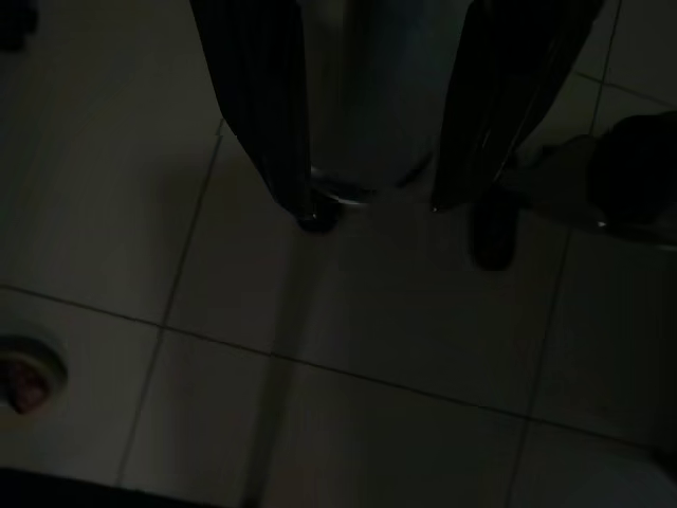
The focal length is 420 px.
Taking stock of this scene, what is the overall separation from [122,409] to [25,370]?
0.447ft

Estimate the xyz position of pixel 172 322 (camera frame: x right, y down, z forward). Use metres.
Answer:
(-0.244, 0.089, 0.620)

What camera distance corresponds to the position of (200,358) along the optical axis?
621mm

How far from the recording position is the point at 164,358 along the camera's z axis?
615 mm

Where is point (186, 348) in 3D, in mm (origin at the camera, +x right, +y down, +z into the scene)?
(-223, 128, 619)

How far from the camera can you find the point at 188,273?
62.8cm

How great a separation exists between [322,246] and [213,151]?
0.22m

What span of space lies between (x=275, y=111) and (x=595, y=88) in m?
0.83

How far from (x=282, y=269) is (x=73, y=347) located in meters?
0.32

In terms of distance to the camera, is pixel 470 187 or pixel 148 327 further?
pixel 148 327

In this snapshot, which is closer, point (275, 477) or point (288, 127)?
point (288, 127)

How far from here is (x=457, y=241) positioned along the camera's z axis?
671mm

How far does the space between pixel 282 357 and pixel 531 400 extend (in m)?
0.41

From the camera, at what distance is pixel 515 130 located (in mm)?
77

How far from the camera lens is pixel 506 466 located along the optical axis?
665mm

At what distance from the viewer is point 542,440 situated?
0.68 metres

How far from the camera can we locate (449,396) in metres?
0.66

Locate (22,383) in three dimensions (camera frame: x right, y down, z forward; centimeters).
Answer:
(-42.9, 16.6, 56.8)

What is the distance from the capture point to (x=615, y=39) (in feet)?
2.40

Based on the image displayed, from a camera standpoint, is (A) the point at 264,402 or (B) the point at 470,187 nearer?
(B) the point at 470,187

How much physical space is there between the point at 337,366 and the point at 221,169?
35.0 centimetres
